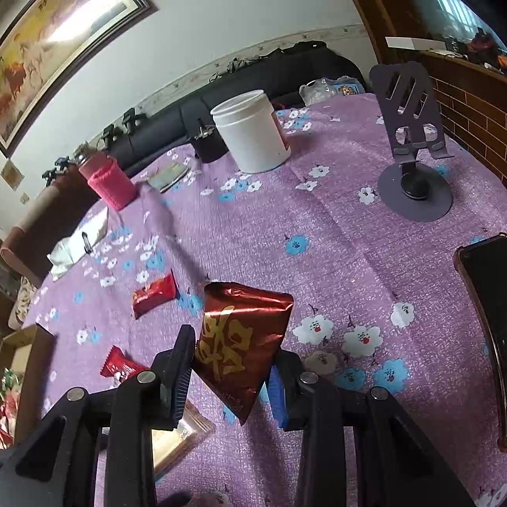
range to the dark red foil packet: 3.5 in
the dark red foil packet grip opening: 1.2 in
